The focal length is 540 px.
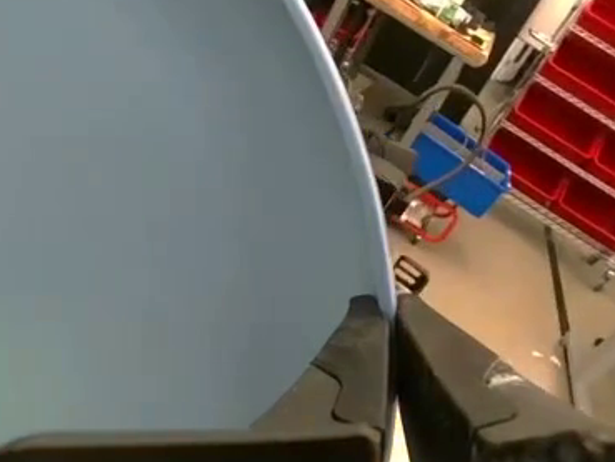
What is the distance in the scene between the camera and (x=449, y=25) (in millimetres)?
2175

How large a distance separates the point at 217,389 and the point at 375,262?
63 millimetres

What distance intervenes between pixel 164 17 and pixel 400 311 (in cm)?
8.6

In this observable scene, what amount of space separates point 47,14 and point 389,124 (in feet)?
9.158

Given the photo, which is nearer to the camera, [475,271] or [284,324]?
[284,324]

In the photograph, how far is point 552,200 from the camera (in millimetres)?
3248

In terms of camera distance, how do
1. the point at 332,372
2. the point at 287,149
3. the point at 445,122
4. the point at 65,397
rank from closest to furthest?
the point at 332,372 < the point at 287,149 < the point at 65,397 < the point at 445,122

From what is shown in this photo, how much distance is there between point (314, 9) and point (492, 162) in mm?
1126

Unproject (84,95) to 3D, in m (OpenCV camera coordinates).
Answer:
(-0.056, -0.034, 0.138)

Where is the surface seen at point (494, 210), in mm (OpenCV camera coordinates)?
(1246, -133, 3539)

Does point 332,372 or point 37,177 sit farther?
point 37,177

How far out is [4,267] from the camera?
0.157 meters

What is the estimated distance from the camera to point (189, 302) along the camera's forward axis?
14.4 centimetres

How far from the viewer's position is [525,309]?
271.7 centimetres

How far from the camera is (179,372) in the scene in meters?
0.148

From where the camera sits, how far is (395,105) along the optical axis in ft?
9.735

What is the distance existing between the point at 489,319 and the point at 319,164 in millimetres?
2564

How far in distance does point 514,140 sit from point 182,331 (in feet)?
11.302

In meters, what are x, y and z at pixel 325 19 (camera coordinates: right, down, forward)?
(0.086, -0.976, 2.469)

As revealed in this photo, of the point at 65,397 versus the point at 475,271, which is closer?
the point at 65,397

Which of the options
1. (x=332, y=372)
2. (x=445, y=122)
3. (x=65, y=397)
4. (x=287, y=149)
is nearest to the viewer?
(x=332, y=372)

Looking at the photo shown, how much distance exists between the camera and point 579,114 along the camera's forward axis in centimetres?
314.6

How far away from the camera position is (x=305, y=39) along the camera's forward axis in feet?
0.341
